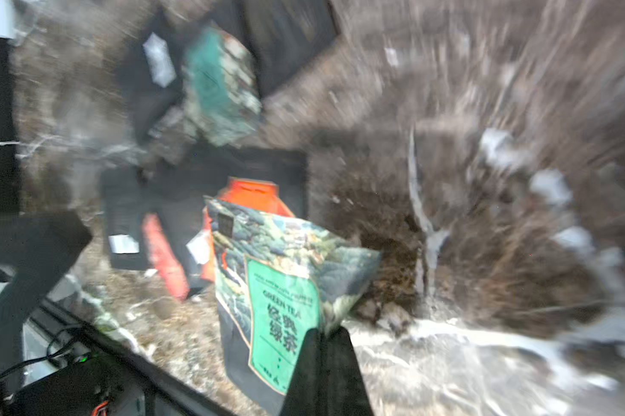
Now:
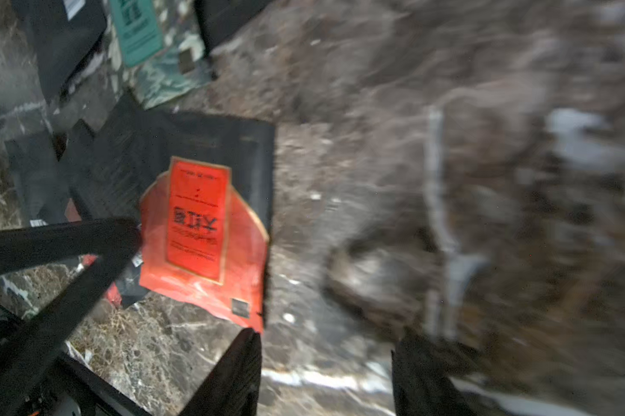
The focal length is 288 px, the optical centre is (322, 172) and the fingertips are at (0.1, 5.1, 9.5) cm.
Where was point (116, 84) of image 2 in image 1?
[193, 130]
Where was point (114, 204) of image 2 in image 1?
[186, 217]
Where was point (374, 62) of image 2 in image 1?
[371, 108]
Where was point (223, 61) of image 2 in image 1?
[273, 112]
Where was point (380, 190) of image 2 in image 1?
[380, 192]
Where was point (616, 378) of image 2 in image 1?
[538, 307]
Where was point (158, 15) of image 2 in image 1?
[228, 84]
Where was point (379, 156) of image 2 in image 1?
[378, 169]
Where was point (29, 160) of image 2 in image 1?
[117, 189]
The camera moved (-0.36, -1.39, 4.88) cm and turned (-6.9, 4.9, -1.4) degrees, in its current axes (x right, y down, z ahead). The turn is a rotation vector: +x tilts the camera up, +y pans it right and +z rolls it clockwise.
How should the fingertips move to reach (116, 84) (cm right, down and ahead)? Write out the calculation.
In image 1: (193, 130)
Lens distortion: small
Corrected for the turn = (193, 130) rotated by (6.9, -4.9, 1.4) degrees = (160, 87)
Parallax in x = 160 - 116 = 44 px
Pixels from centre = 160 - 322 = -162 px
Depth = (focal length · move right - pixels from centre · move ahead) / parallax = (288 · (-0.36) - (-162) · 4.88) / 44 = (-103.68 - (-790.56)) / 44 = 686.88 / 44 = 15.6 cm
Right of the camera ≈ -11.2 cm
Down from the camera ≈ -4.5 cm
Offset = (right, down, depth) - fingertips = (-11.2, -4.5, 15.6) - (0.1, 5.1, 9.5) = (-11.3, -9.6, 6.1) cm
Between the fingers? no
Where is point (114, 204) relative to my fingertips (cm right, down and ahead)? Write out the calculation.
In image 1: (186, 217)
Lens distortion: small
Corrected for the turn = (186, 217) rotated by (6.9, -4.9, 1.4) degrees = (156, 179)
Parallax in x = 156 - 114 = 42 px
Pixels from centre = 156 - 322 = -166 px
Depth = (focal length · move right - pixels from centre · move ahead) / parallax = (288 · (-0.36) - (-166) · 4.88) / 42 = (-103.68 - (-810.08)) / 42 = 706.4 / 42 = 16.8 cm
Right of the camera = (x - centre x) · depth / focal length = (114 - 322) · 16.8 / 288 = -12.1 cm
Down from the camera = (y - centre y) · depth / focal length = (204 - 172) · 16.8 / 288 = 1.9 cm
Offset = (right, down, depth) - fingertips = (-12.1, 1.9, 16.8) - (0.1, 5.1, 9.5) = (-12.2, -3.2, 7.3) cm
Between the fingers? no
